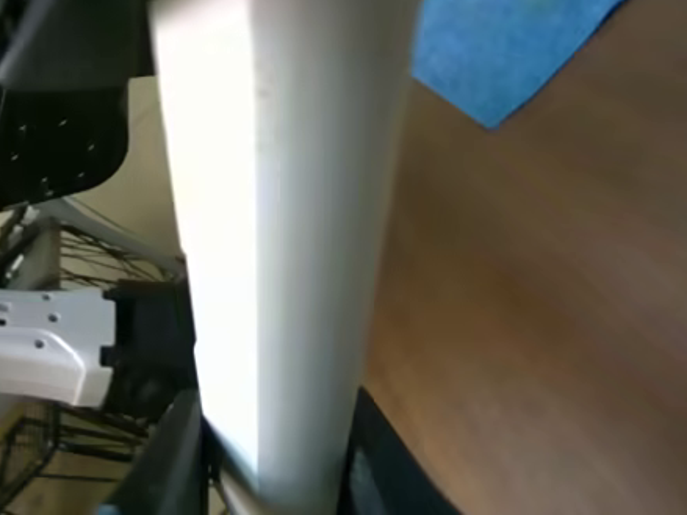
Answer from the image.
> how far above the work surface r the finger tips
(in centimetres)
25.4
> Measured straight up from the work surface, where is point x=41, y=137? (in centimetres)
28.4
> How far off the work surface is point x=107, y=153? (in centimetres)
26.1
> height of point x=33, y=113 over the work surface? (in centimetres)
29.1
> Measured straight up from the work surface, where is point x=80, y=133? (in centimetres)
27.4
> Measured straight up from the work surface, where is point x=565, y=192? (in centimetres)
0.0
